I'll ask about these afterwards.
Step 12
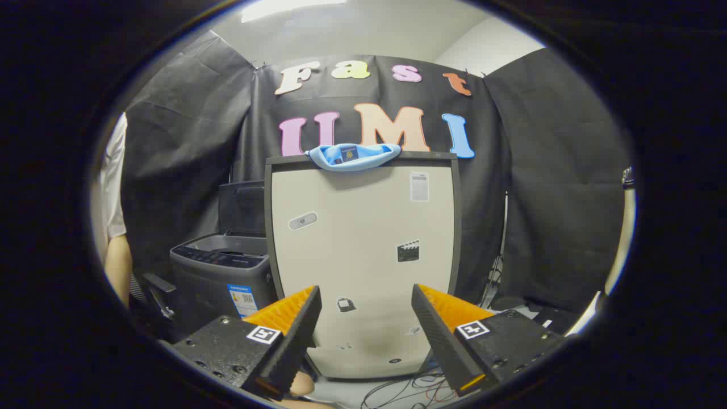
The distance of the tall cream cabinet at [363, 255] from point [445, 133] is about 32.7 inches.
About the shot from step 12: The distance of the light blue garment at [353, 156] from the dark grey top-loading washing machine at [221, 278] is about 16.6 inches.
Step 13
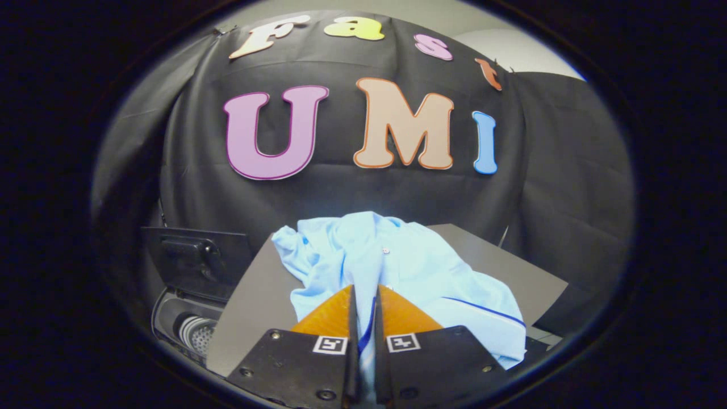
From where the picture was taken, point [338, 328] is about 3.1 inches away.
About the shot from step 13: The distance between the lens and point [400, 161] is 19.6 inches.
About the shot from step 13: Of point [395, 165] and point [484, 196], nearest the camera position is point [395, 165].
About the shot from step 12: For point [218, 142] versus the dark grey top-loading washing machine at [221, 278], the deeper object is point [218, 142].
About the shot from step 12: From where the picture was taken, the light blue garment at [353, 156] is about 12.4 inches away.
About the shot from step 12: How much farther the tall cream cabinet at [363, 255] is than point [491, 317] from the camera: 10.4 inches.
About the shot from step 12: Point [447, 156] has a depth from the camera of 13.0 inches.
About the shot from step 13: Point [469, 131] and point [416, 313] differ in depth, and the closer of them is point [416, 313].
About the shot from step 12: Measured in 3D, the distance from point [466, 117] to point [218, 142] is 51.3 inches.
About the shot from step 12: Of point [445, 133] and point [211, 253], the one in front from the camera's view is point [211, 253].
